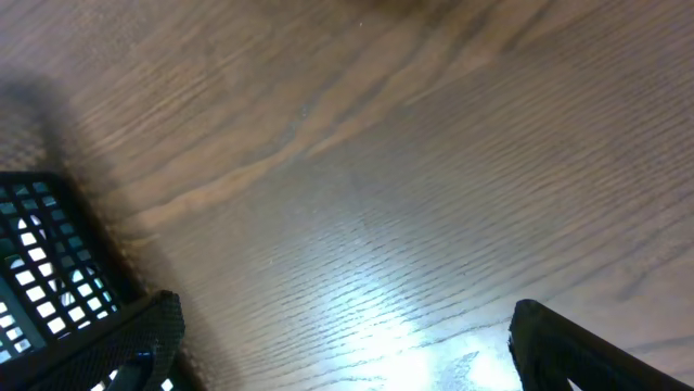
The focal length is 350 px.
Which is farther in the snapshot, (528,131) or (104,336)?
(528,131)

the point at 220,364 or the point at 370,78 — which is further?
the point at 220,364

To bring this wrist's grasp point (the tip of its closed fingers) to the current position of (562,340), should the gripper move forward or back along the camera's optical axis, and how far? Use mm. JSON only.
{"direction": "back", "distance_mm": 21}

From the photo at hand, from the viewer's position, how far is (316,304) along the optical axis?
0.889 feet

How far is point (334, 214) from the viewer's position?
0.26 meters

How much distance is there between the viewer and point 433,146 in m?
0.23

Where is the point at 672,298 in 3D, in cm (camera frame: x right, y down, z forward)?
(21.3, 6.7, 22.6)

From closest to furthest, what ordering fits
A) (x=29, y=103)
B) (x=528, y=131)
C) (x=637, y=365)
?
(x=637, y=365), (x=528, y=131), (x=29, y=103)

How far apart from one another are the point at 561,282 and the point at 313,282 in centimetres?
17.3

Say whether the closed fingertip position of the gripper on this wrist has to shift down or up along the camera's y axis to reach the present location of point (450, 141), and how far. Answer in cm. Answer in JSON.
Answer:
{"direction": "up", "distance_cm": 6.9}

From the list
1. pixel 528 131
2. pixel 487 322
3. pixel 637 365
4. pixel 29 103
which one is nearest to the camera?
pixel 637 365

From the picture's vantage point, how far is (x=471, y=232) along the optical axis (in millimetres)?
241

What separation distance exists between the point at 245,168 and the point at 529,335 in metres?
0.22

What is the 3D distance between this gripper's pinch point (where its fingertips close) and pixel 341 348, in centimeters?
19.9

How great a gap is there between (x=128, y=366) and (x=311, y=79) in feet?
0.67

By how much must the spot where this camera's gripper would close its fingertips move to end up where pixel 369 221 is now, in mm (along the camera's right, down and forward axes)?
(18, -16, 157)

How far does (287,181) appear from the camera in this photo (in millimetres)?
257

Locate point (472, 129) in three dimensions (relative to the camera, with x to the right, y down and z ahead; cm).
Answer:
(8.4, -4.2, 22.9)

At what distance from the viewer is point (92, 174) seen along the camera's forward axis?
285 mm

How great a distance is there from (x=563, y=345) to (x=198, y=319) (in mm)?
285

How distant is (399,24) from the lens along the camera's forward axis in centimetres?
22.5

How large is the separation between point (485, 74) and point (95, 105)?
0.947ft

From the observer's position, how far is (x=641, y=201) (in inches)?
8.63

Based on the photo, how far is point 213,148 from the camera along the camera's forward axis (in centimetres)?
26.3

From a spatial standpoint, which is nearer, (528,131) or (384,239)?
(528,131)

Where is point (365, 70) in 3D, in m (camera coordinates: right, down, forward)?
(0.015, -0.082, 0.234)

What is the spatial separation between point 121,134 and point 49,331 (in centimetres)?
14.4
